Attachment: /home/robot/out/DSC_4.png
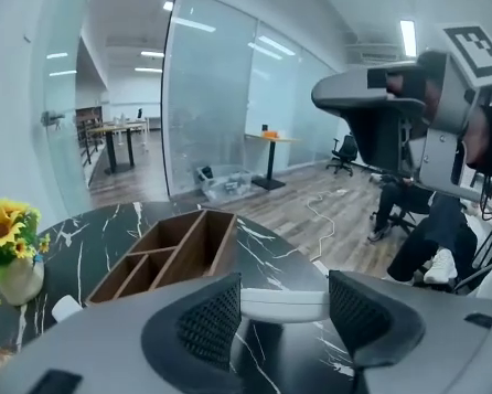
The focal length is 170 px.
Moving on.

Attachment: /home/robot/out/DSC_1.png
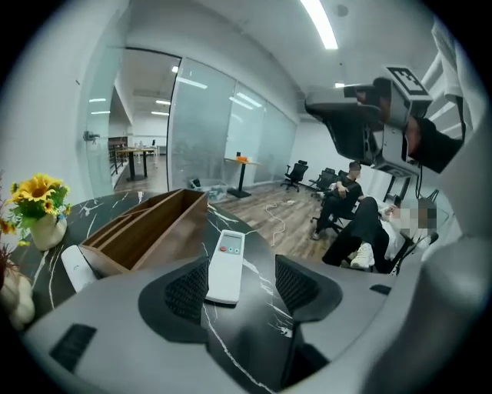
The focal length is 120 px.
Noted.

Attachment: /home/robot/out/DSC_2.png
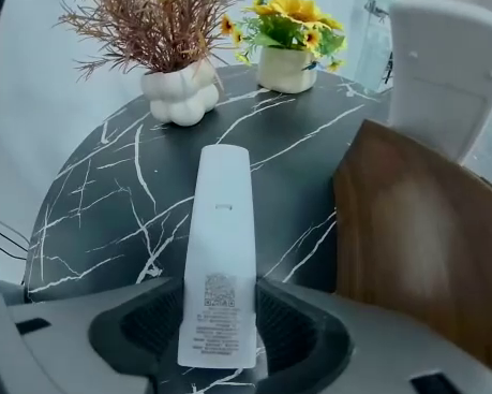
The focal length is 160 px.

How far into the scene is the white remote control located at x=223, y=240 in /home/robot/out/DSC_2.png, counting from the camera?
0.10 m
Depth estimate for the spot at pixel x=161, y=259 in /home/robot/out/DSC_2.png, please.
0.13 m
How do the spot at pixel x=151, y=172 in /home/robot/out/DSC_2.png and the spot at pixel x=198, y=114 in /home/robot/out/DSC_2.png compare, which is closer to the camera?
The spot at pixel x=151, y=172 in /home/robot/out/DSC_2.png
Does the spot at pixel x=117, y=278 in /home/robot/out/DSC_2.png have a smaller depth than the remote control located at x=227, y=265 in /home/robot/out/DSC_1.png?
Yep
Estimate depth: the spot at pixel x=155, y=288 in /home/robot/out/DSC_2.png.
0.07 m
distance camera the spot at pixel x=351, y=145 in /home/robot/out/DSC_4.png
3.36 m
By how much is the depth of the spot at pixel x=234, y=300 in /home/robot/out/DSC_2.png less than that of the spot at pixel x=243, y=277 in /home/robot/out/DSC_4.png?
0.23 m
